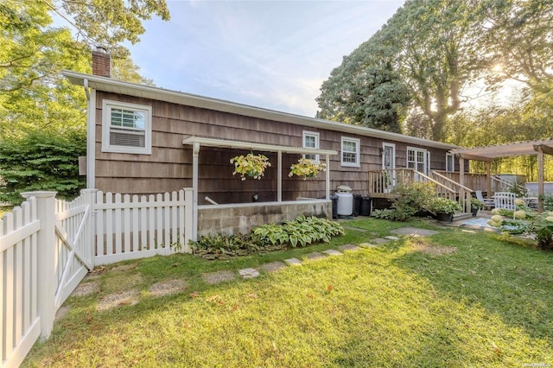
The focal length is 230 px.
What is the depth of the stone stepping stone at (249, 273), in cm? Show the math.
Endpoints: (239, 274), (259, 272)
True size: about 28.8 cm
Size in the image = sqrt((259 - 239)^2 + (274 - 272)^2) = 20 px
Distance from the camera = focal length * true size / size in the image = 230 * 28.8 / 20 = 331.2 cm
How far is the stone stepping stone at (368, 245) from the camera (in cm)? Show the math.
Endpoints: (359, 244), (376, 246)
True size: about 33.9 cm
Size in the image = sqrt((376 - 359)^2 + (246 - 244)^2) = 17 px
Distance from the camera = focal length * true size / size in the image = 230 * 33.9 / 17 = 458.6 cm
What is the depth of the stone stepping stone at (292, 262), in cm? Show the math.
Endpoints: (284, 261), (301, 261)
True size: about 27.3 cm
Size in the image = 301 - 284 = 17 px
Distance from the camera = focal length * true size / size in the image = 230 * 27.3 / 17 = 369.4 cm
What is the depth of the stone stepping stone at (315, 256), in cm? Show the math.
Endpoints: (305, 256), (325, 254)
True size: about 34.1 cm
Size in the image = sqrt((325 - 305)^2 + (256 - 254)^2) = 20 px
Distance from the camera = focal length * true size / size in the image = 230 * 34.1 / 20 = 392.1 cm
